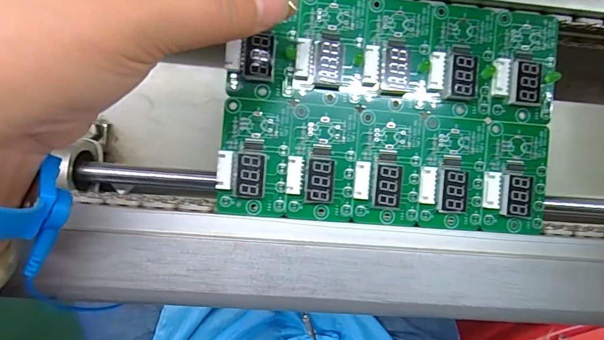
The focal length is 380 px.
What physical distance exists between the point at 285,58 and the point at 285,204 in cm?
8.0

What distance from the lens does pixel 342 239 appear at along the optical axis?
201 mm

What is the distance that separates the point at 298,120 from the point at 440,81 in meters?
0.08

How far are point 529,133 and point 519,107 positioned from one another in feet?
0.05

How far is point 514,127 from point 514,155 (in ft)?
0.05

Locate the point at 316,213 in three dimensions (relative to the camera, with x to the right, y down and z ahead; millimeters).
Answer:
(8, 24, 209)

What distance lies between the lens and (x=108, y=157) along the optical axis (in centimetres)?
31.7

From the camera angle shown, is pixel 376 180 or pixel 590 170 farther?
pixel 590 170

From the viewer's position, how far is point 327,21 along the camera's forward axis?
0.21 meters

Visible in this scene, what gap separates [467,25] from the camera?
208 millimetres

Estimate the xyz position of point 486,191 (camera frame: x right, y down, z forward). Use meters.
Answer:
(0.103, 0.012, 0.204)

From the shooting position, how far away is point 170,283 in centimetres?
19.5

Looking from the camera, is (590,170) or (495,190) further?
(590,170)

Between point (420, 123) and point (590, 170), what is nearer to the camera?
point (420, 123)

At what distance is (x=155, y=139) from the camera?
325 millimetres

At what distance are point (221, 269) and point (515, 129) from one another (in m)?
0.18

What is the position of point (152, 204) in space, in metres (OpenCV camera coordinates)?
(-0.080, 0.019, 0.213)

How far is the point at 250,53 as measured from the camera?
0.20m

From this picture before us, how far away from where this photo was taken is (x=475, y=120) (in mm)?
208

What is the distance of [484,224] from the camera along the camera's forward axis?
20.8 centimetres

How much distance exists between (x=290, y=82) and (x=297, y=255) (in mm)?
93
